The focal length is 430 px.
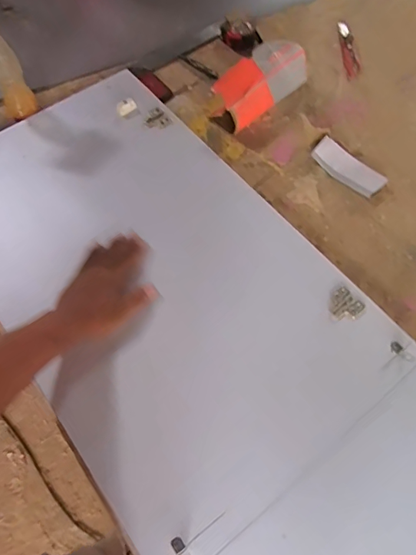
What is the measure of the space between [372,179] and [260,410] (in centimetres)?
47.0

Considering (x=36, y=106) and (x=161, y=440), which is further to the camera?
(x=36, y=106)

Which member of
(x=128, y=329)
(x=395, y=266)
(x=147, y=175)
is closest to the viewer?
(x=128, y=329)

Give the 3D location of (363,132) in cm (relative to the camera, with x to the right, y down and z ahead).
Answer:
(31.3, -29.3, 86.8)

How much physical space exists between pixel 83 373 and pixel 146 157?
42.6 centimetres

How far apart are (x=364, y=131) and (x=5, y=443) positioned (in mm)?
1395

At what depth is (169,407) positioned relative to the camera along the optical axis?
2.001 ft

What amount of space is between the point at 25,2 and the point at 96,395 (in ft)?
3.298

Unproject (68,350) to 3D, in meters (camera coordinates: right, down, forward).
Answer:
(-0.199, 0.104, 0.614)

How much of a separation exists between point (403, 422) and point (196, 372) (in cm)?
29.2

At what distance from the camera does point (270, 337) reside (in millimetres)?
641

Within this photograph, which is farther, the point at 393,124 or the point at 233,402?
the point at 393,124

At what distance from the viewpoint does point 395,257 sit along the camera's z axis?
0.734 meters

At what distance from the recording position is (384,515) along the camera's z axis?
54.7 centimetres

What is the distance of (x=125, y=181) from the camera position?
81.2 cm

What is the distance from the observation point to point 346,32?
100.0 cm

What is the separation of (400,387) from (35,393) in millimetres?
1226

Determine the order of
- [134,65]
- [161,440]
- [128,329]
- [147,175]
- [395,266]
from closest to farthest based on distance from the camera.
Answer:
[161,440], [128,329], [395,266], [147,175], [134,65]

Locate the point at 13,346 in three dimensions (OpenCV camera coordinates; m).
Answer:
(-0.224, 0.080, 0.495)

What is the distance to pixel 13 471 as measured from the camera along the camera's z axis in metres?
1.377

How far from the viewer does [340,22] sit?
1.008 m

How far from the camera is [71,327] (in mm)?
626

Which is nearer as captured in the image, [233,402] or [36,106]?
[233,402]
